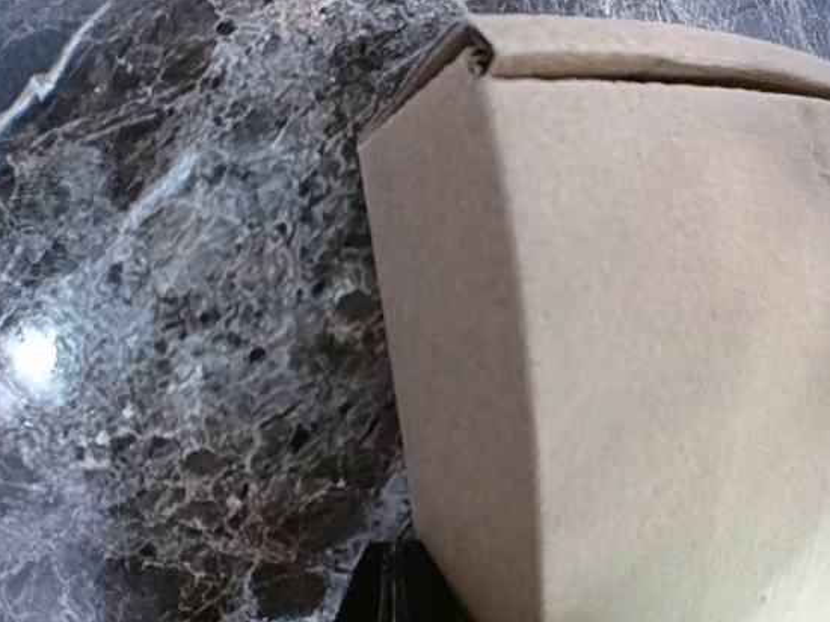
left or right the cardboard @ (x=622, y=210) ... Right
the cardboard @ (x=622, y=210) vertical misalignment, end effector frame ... 0.074 m up
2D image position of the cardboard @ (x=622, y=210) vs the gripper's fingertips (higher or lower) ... Higher
